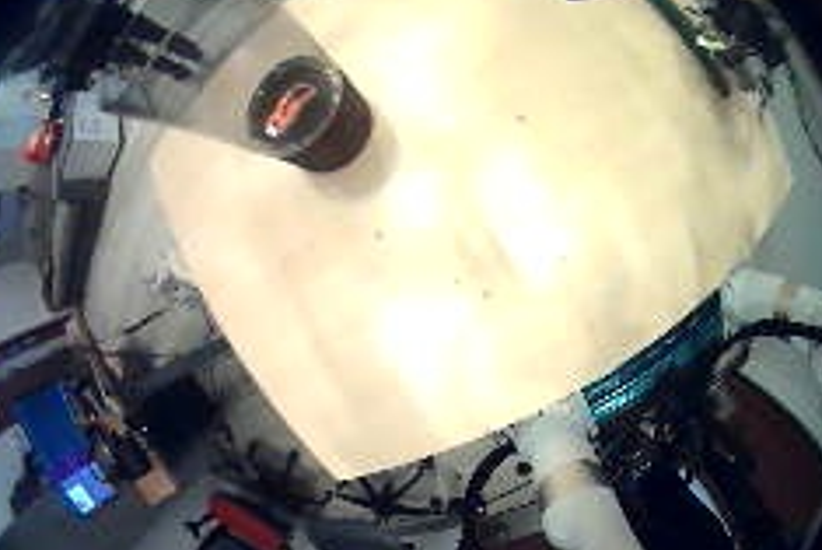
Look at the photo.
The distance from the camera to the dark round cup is 21.4 cm.
